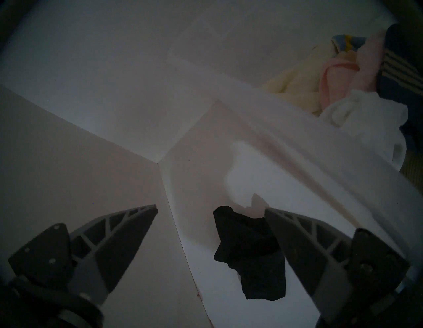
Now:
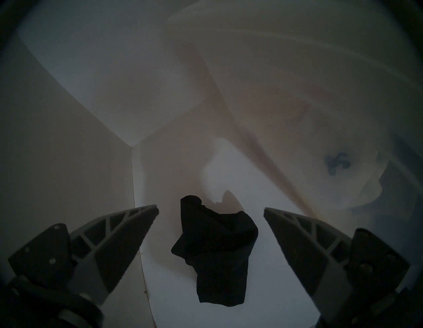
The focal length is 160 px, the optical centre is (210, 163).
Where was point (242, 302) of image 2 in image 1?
[284, 295]
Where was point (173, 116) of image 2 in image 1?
[189, 126]
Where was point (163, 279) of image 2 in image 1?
[211, 282]
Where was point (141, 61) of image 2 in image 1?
[146, 85]
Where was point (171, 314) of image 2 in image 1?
[224, 311]
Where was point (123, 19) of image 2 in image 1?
[116, 51]
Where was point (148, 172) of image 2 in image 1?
[178, 185]
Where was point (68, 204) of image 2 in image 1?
hidden
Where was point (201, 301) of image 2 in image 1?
[247, 298]
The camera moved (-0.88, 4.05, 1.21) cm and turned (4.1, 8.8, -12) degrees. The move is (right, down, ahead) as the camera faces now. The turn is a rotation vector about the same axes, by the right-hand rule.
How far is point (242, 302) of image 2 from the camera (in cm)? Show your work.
Same point in image 1: (284, 295)
Lens distortion: too large to triangulate
Depth by eye ≈ 18.2 cm
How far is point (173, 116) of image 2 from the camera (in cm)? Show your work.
Same point in image 1: (189, 126)
Lens distortion: small
Without the rotation = (189, 126) rotated by (-4.1, -8.8, 12) degrees = (171, 131)
Shift in y = 131 − 116 = 15 px
Pixels from centre = 131 − 163 = -32 px
Depth = (focal length × move down − pixels from centre × move ahead) ÷ shift = (160 × 4.05 − (-32) × 1.21) ÷ 15 = (648 − (-38.72)) ÷ 15 = 686.72 ÷ 15 = 45.8 cm
